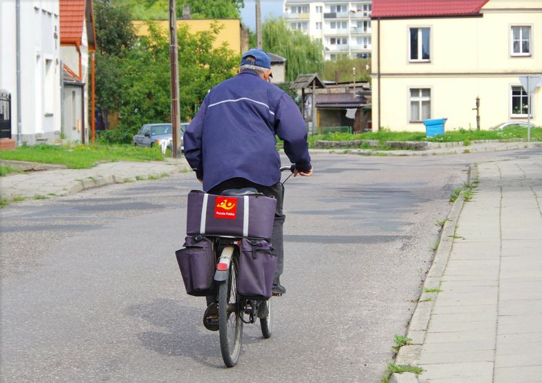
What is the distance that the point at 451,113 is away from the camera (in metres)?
50.8

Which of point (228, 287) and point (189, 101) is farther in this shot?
point (189, 101)

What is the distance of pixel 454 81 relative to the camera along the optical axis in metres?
50.8

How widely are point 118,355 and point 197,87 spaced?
46969 mm

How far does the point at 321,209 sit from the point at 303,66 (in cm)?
6677

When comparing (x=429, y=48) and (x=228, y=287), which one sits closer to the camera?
(x=228, y=287)

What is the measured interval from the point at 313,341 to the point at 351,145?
3444 centimetres

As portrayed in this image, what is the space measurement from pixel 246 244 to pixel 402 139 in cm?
3522

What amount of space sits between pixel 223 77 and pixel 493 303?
49214 mm

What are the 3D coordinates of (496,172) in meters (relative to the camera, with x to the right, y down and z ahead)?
(4.91, -0.41, 20.12)

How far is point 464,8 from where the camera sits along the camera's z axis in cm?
5031

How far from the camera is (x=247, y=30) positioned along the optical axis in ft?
253

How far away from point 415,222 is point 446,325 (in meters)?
6.21

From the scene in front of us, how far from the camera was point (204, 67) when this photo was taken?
182ft

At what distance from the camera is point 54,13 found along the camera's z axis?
116 ft

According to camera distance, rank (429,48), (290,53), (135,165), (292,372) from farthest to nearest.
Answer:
(290,53) > (429,48) > (135,165) > (292,372)

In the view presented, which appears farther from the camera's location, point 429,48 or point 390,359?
point 429,48

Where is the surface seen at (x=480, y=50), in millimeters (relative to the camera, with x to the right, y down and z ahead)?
(11447, -7700, 50531)

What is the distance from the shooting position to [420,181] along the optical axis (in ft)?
63.9

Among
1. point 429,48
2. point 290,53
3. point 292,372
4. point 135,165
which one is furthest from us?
point 290,53

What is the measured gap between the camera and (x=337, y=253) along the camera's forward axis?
9.88m

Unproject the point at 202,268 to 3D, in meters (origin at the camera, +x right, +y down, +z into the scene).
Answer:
(-0.40, 0.45, 5.41)

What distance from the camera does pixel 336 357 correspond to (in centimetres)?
573
